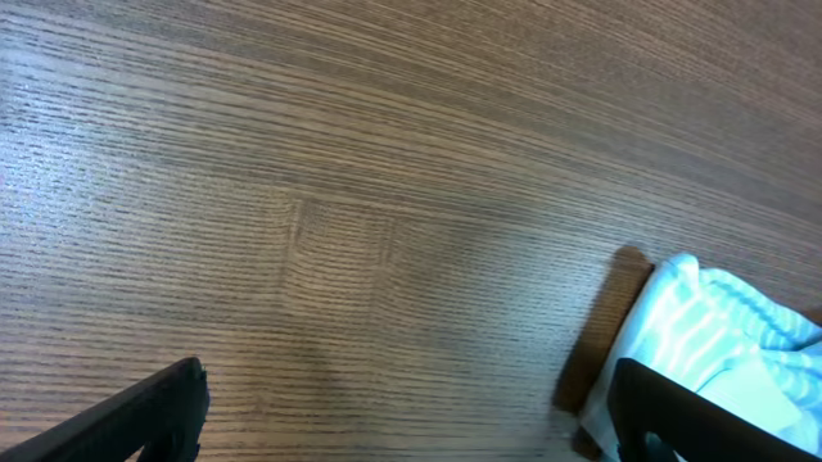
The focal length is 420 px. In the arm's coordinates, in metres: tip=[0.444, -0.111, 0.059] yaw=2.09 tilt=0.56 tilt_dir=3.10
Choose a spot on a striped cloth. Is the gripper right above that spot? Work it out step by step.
Striped cloth: pixel (723, 340)
Where the gripper would land: (351, 320)
Error right in the image ≈ 0.184 m
Error up in the image ≈ -0.017 m
Image right, in the arm's axes = (cos(yaw), sin(yaw)) = (cos(2.09), sin(2.09)) = (-0.496, 0.868)
Image up, in the arm's axes = (-sin(yaw), cos(yaw)) = (-0.868, -0.496)
Move = error right * image right + error up * image up = 0.184 * (-0.496, 0.868) + (-0.017) * (-0.868, -0.496) = (-0.077, 0.168) m
Goal = tip + move = (0.444, -0.111) + (-0.077, 0.168) = (0.367, 0.057) m
Distance to move = sqrt((-0.077)^2 + 0.168^2) = 0.185 m
Lined up (within 0.02 m)? 0.185 >= 0.02, so no
